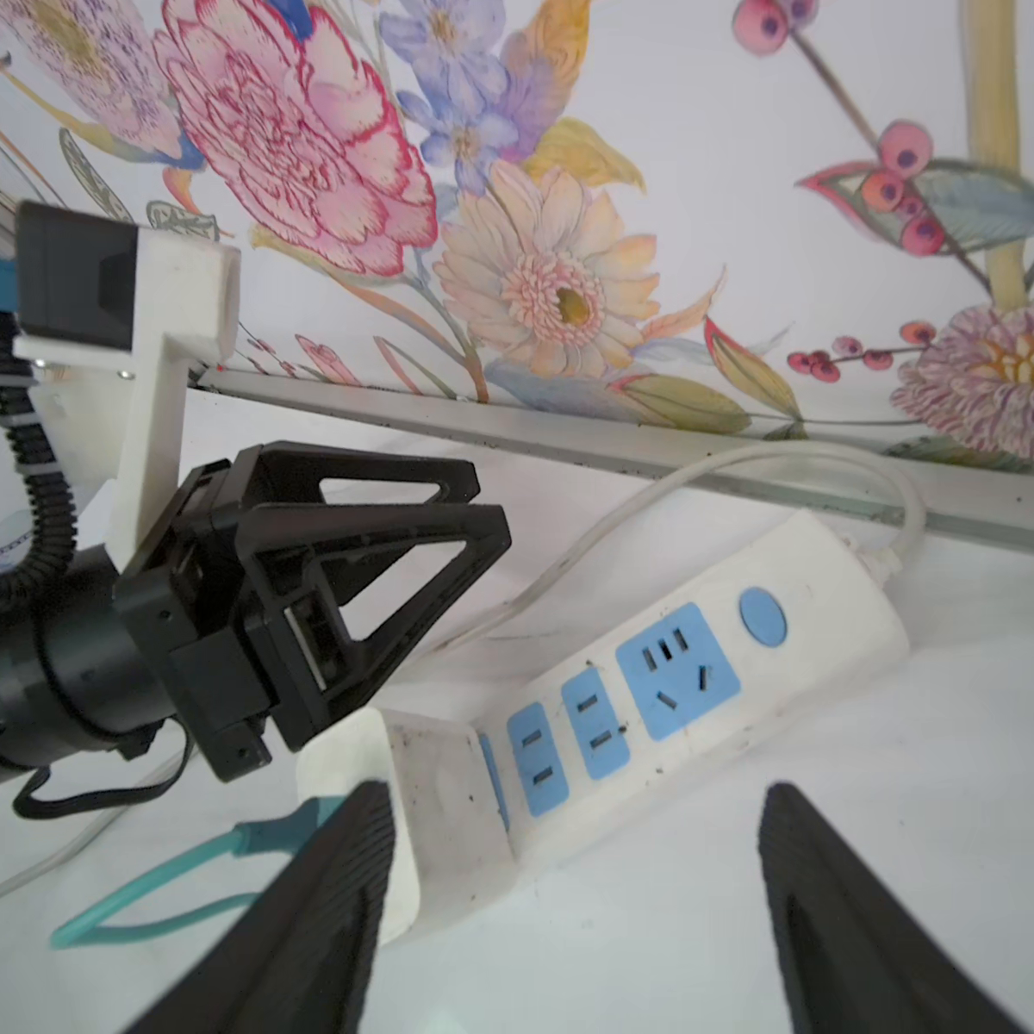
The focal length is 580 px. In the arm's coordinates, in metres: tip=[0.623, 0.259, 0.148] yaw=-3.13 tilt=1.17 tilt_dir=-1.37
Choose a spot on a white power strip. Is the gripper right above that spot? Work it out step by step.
White power strip: at (781, 626)
Where the gripper would land: (737, 902)
Error right in the picture ≈ 0.032 m
Error up in the picture ≈ 0.068 m
Picture right, in the arm's axes = (cos(yaw), sin(yaw)) = (cos(-3.13), sin(-3.13)) = (-1.000, -0.012)
Picture up, in the arm's axes = (-sin(yaw), cos(yaw)) = (0.012, -1.000)
Move = error right × picture right + error up × picture up = 0.032 × (-1.000, -0.012) + 0.068 × (0.012, -1.000) = (-0.031, -0.068) m
Target = tip + move = (0.623, 0.259) + (-0.031, -0.068) = (0.592, 0.191) m
Length of the move = √((-0.031)² + (-0.068)²) = 0.075 m
Lined up (within 0.02 m)? 0.075 ≥ 0.02, so no
